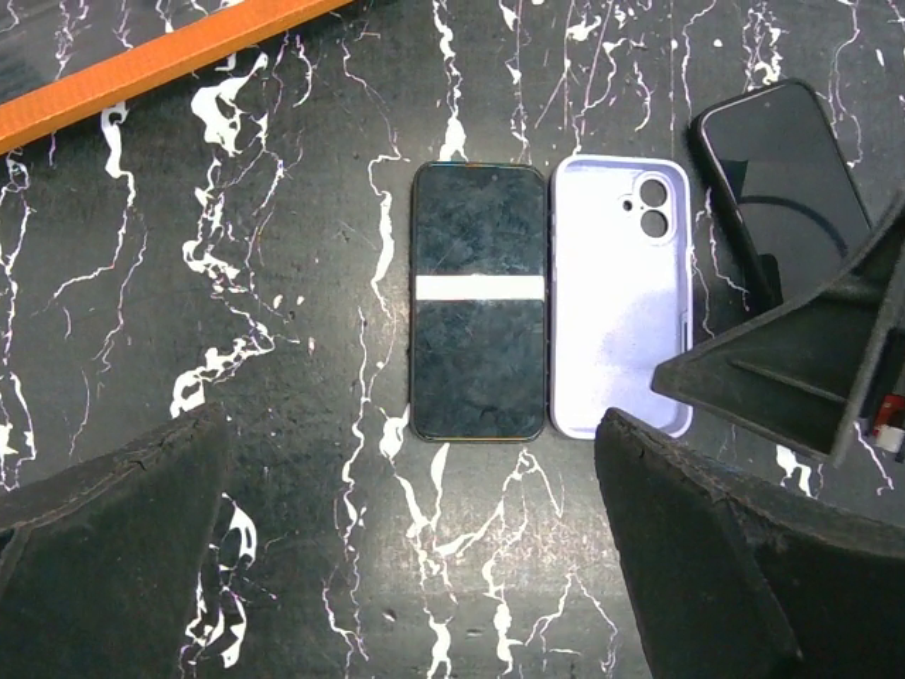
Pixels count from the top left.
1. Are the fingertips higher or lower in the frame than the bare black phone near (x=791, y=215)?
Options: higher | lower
lower
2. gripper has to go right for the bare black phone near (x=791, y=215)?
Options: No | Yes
Yes
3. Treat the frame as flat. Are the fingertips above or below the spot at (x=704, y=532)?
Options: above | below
above
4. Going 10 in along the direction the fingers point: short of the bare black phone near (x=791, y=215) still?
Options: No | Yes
No
